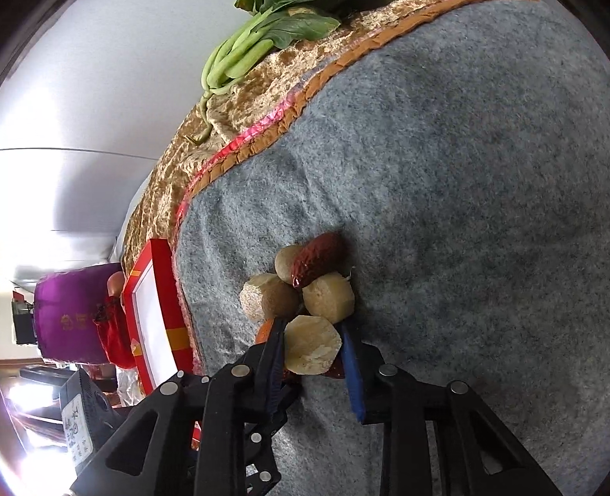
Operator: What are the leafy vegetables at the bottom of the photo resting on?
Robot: They're at the top, on shiny gold fabric.
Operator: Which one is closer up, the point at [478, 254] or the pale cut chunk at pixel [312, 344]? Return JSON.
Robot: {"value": "point at [478, 254]"}
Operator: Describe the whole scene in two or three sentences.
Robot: A black two-jaw gripper reaches over a small pile of pale chunks and a dark reddish-brown piece on a grey, felt-like surface. The surface is edged with brown braided trim and shiny gold fabric, with leafy green vegetables lying at the top. On the left are a red-rimmed box with a white inside and a purple bag-like object.
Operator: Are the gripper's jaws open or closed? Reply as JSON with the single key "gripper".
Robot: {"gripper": "open"}
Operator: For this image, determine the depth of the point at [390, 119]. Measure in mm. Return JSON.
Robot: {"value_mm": 89}
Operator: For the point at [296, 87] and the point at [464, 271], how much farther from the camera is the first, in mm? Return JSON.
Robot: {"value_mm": 46}
